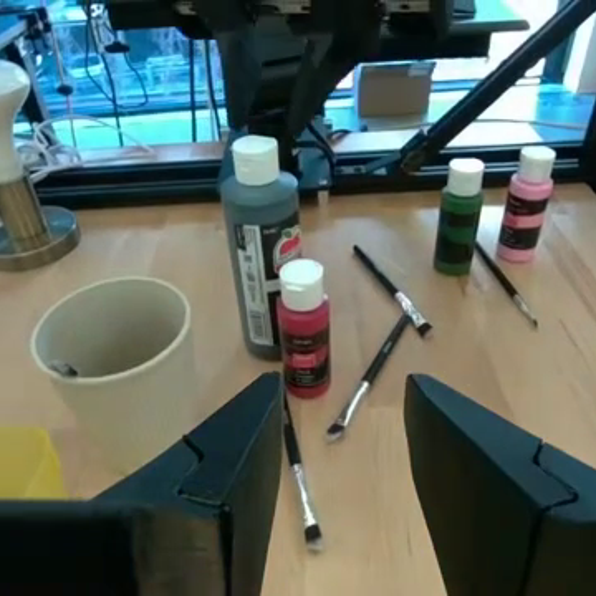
Along the approach axis only, how far from the fingertips to the red-labelled bottle at pixel (305,312)? [cm] Number only.
21.1
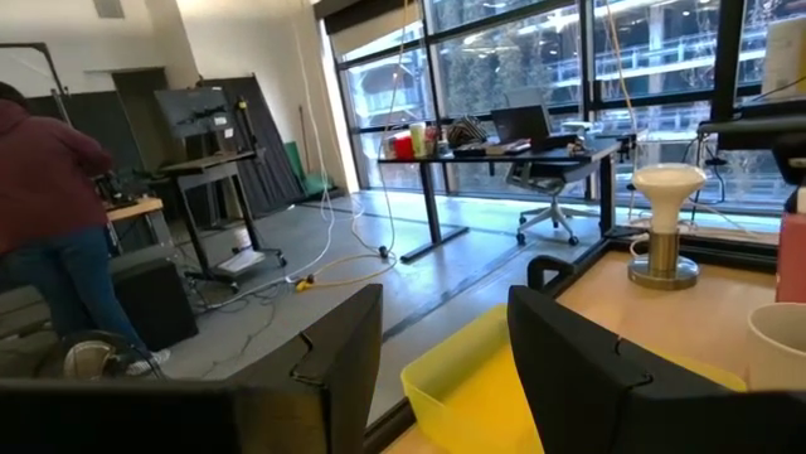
Along the approach axis only, how far from the fingertips to the cup at pixel (776,320)? [cm] Number only.
21.4
